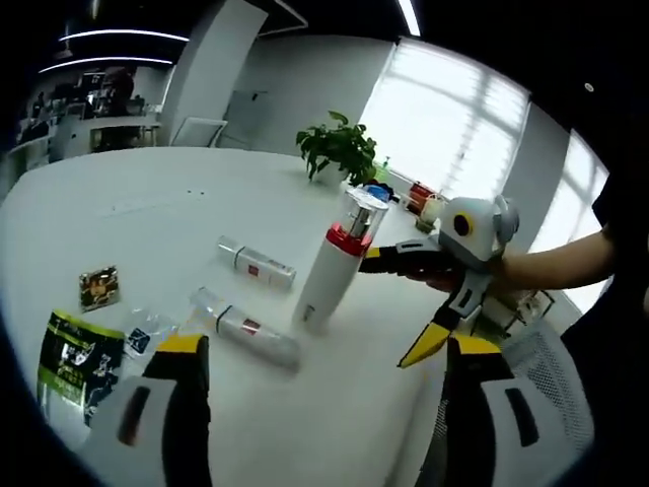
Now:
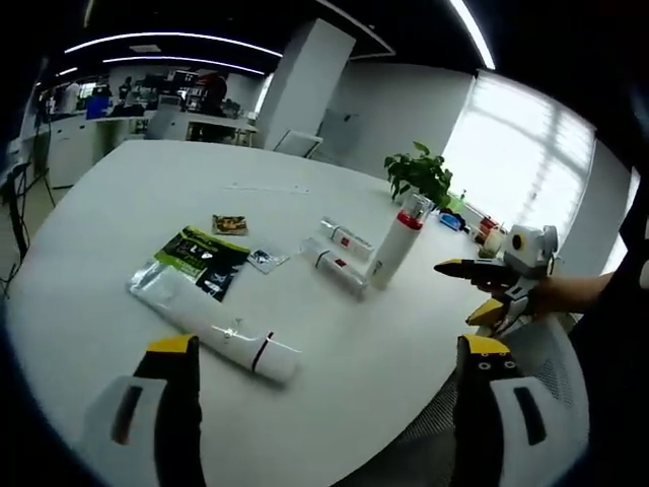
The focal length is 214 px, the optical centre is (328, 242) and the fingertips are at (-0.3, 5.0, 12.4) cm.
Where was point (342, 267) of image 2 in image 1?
[255, 333]
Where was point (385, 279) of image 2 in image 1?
[323, 323]
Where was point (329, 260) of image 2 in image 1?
[233, 324]
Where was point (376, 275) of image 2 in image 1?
[308, 322]
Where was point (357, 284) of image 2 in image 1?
[284, 356]
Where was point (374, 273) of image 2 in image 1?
[305, 319]
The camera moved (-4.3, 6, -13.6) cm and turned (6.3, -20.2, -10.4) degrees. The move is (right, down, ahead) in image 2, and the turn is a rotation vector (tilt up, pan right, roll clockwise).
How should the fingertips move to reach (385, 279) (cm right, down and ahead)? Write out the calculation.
Match in image 1: (323, 323)
Lens distortion: small
With the camera's turn undone = (323, 323) rotated by (-6.3, 20.2, 10.4) degrees = (384, 360)
Shift in y = 360 − 279 = 81 px
Pixels from centre = 360 − 242 = 118 px
Depth = (focal length × move down − pixels from centre × move ahead) / shift = (214 × 6 − 118 × (-13.6)) / 81 = (1284 − (-1604.8)) / 81 = 2888.8 / 81 = 35.7 cm
Right of the camera ≈ 9.8 cm
Down from the camera ≈ 6.4 cm
From the fingertips = (right, down, depth) − fingertips = (9.8, 6.4, 35.7) − (-0.3, 5.0, 12.4) = (10.1, 1.4, 23.3) cm
Between the fingers? no
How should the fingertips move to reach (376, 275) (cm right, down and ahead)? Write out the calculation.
Match in image 1: (308, 322)
Lens distortion: small
With the camera's turn undone = (308, 322) rotated by (-6.3, 20.2, 10.4) degrees = (368, 354)
Shift in y = 354 − 275 = 79 px
Pixels from centre = 354 − 242 = 112 px
Depth = (focal length × move down − pixels from centre × move ahead) / shift = (214 × 6 − 112 × (-13.6)) / 79 = (1284 − (-1523.2)) / 79 = 2807.2 / 79 = 35.5 cm
Right of the camera ≈ 8.1 cm
Down from the camera ≈ 5.6 cm
From the fingertips = (right, down, depth) − fingertips = (8.1, 5.6, 35.5) − (-0.3, 5.0, 12.4) = (8.4, 0.6, 23.1) cm
Between the fingers? no
